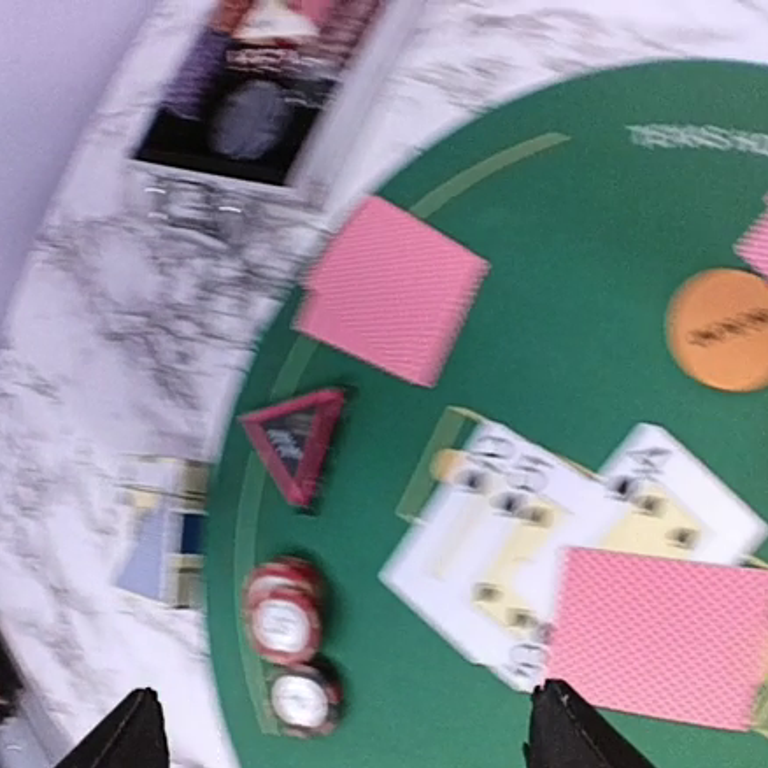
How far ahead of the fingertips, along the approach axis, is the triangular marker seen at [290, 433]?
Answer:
Around 21.3 cm forward.
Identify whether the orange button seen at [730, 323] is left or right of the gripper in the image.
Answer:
Easy: right.
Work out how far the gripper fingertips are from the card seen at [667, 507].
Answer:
Distance is 17.0 cm.
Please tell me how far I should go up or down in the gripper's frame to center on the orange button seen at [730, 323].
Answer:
Shift 3.2 cm up.
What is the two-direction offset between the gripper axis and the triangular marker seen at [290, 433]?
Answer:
It's 2.7 cm left and 5.6 cm down.
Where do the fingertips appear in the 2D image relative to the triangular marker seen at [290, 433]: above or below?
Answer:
The fingertips appear below the triangular marker seen at [290, 433] in the 2D image.
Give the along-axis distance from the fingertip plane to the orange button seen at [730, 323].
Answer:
Around 13.5 cm to go.
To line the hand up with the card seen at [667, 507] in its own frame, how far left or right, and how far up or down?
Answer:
The gripper should go 12.4 cm right and 3.6 cm down.
